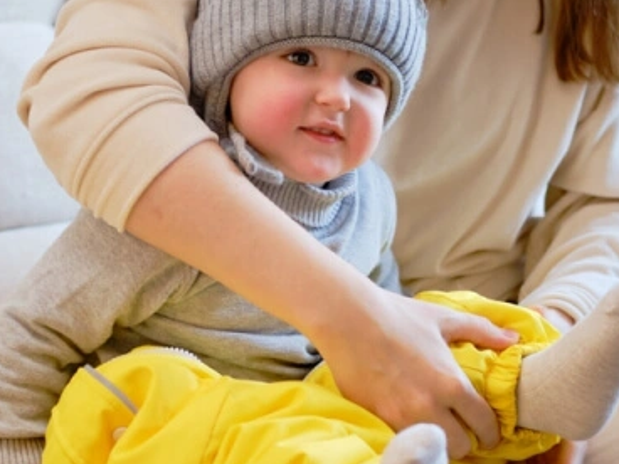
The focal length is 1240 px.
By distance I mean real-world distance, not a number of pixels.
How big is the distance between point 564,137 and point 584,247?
115mm

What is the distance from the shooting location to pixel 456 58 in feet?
4.25

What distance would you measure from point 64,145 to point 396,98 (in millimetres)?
287

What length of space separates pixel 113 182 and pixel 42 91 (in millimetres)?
117

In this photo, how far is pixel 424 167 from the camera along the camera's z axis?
1290 mm

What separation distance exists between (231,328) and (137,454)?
0.21 m

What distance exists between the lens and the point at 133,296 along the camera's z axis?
0.99 metres

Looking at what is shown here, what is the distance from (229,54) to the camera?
99cm

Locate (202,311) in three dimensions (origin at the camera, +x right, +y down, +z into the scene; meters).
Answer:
(-0.09, 0.07, 1.03)

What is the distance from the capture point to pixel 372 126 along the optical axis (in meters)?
1.02

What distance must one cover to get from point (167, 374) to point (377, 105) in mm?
288

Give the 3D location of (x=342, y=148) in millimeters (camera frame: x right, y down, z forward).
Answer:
(27, -68, 1016)

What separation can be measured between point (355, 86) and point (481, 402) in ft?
0.94

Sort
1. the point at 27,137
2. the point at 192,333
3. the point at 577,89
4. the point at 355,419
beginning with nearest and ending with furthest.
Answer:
the point at 355,419 < the point at 192,333 < the point at 577,89 < the point at 27,137

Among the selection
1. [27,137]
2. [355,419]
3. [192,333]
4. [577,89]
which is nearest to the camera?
[355,419]

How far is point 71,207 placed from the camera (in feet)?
5.19

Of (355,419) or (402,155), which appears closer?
(355,419)

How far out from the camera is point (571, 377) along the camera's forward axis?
2.71ft

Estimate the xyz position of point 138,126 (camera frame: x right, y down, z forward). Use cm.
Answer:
(-13, -8, 93)

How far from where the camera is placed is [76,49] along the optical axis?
3.28 ft

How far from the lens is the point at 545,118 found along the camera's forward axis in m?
1.28

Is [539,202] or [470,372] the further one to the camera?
[539,202]

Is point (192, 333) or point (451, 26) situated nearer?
point (192, 333)
